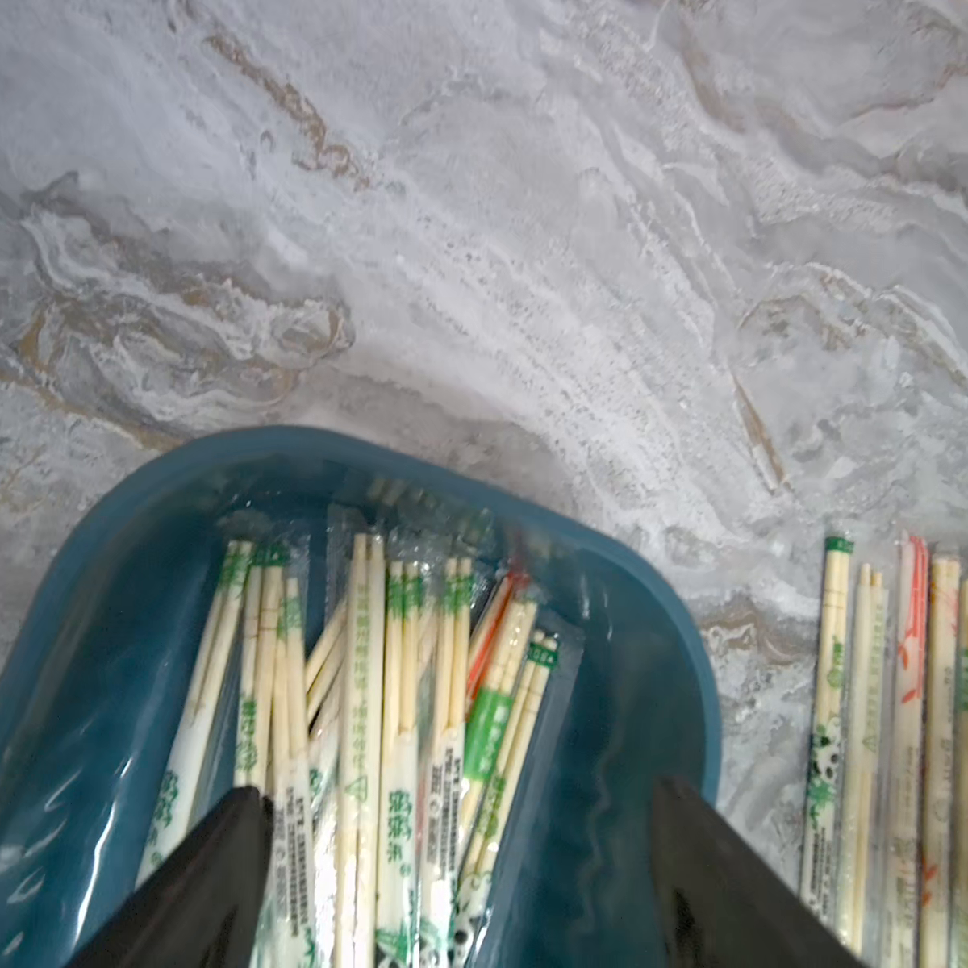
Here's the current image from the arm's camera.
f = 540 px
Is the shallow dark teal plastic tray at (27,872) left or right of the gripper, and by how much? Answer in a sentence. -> The sideways correction needed to align the end effector with the shallow dark teal plastic tray at (27,872) is 11 centimetres left.
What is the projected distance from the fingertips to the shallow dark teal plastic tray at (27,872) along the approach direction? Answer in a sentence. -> For the fingertips to be even with the shallow dark teal plastic tray at (27,872), the arm must advance 2 centimetres.
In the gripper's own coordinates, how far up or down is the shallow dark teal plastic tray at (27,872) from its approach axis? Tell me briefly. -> Move the gripper 5 centimetres down.
